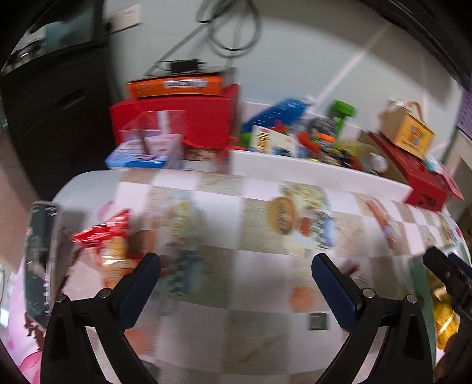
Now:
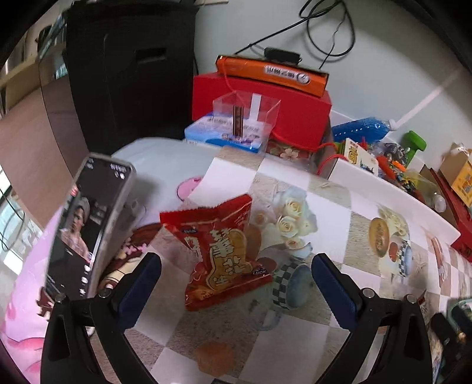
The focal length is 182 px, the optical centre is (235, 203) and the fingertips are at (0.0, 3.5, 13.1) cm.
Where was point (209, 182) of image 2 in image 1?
[115, 203]
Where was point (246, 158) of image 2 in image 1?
[143, 175]
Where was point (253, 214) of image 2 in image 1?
[148, 221]
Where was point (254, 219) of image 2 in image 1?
[149, 226]
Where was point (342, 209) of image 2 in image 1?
[231, 198]
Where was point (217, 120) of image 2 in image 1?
[132, 143]
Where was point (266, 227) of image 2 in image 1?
[160, 230]
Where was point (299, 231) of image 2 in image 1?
[188, 228]
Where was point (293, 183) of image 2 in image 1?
[181, 187]
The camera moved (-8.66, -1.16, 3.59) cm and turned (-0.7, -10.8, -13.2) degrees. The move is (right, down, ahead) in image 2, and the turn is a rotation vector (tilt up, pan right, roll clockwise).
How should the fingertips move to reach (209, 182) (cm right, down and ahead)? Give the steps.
Match in image 1: (115, 203)
Lens distortion: too large to triangulate
Depth ≈ 20.7 cm
Right of the camera = (x − centre x) × depth ÷ focal length = (209 − 235) × 20.7 ÷ 182 = -3.0 cm
Down from the camera = (y − centre y) × depth ÷ focal length = (182 − 203) × 20.7 ÷ 182 = -2.4 cm
Offset = (right, down, depth) − fingertips = (-3.0, -2.4, 20.7) − (0.0, 3.5, 13.1) = (-3.0, -5.9, 7.6) cm
Would the fingertips close on that exact spot? no
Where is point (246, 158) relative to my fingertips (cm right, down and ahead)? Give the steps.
Match in image 1: (143, 175)
Lens distortion: too large to triangulate
Depth ≈ 22.3 cm
Right of the camera = (x − centre x) × depth ÷ focal length = (246 − 235) × 22.3 ÷ 182 = 1.3 cm
Down from the camera = (y − centre y) × depth ÷ focal length = (158 − 203) × 22.3 ÷ 182 = -5.5 cm
Offset = (right, down, depth) − fingertips = (1.3, -5.5, 22.3) − (0.0, 3.5, 13.1) = (1.3, -9.0, 9.2) cm
Would the fingertips close on that exact spot? no
